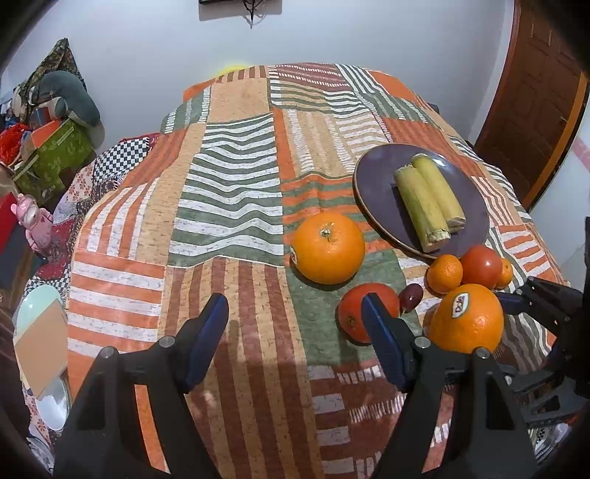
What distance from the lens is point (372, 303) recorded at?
0.101 meters

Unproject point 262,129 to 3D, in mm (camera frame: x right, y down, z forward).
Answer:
(-54, -177, 338)

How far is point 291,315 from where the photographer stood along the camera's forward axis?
0.165 meters

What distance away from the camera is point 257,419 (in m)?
0.115

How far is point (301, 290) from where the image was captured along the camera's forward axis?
192 mm

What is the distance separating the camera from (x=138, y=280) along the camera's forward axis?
0.557 ft

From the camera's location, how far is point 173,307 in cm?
17.0

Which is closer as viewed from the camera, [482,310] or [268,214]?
[482,310]

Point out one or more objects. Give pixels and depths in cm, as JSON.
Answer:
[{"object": "tomato", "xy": [354, 313], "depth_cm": 14.8}]

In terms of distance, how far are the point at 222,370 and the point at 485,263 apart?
0.238m

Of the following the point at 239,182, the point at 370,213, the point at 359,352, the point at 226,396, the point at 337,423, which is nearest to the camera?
the point at 337,423

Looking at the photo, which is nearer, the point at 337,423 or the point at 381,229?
the point at 337,423

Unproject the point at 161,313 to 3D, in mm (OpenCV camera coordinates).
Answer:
(-118, 67, 166)

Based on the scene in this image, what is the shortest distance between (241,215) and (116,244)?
0.136 m

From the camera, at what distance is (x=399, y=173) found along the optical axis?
243 millimetres

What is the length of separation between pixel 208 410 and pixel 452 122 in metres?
2.248

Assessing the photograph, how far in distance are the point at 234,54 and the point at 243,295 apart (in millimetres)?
1243

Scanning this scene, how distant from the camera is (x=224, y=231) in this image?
22.2 cm
